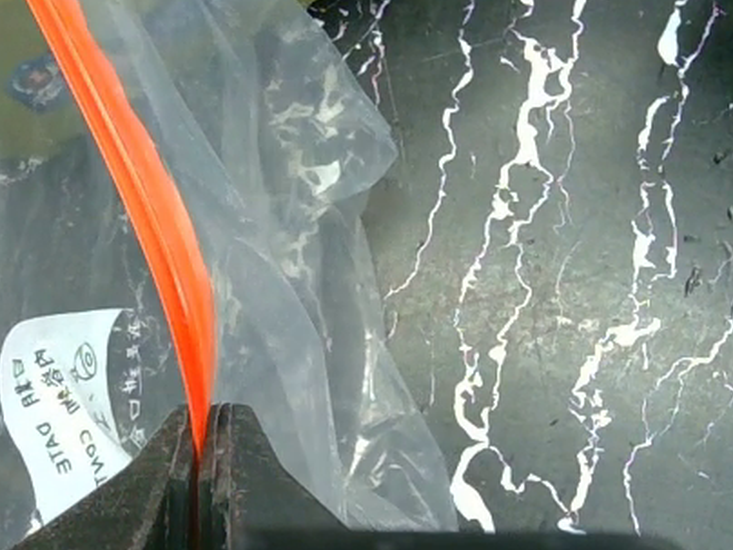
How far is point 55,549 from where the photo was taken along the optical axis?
2.94 inches

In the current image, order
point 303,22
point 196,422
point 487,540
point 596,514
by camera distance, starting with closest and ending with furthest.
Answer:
point 487,540, point 196,422, point 596,514, point 303,22

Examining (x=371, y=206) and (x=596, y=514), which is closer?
(x=596, y=514)

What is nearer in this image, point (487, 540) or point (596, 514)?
point (487, 540)

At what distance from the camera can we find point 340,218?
1.264 feet

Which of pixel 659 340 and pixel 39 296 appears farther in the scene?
pixel 39 296

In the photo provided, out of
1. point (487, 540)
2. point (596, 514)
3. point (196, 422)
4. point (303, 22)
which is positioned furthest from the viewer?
point (303, 22)

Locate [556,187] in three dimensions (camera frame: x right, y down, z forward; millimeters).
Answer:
(87, -40, 391)

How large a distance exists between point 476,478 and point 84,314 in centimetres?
21.2

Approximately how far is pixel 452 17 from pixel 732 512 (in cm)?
26.3

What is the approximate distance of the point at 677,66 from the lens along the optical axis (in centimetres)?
39.4

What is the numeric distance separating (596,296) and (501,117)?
0.10m

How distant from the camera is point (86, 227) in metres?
0.40

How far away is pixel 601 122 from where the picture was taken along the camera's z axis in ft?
1.29

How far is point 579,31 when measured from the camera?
15.86 inches

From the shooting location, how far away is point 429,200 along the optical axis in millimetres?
397

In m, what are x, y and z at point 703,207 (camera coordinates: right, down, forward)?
(0.149, -0.029, 0.381)

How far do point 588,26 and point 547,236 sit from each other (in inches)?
4.10

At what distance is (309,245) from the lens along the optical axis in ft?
1.24

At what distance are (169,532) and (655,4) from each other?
0.38 meters

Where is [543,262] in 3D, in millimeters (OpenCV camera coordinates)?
(81, -5, 385)

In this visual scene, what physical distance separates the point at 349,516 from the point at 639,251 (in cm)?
18.0

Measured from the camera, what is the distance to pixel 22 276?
0.40 m
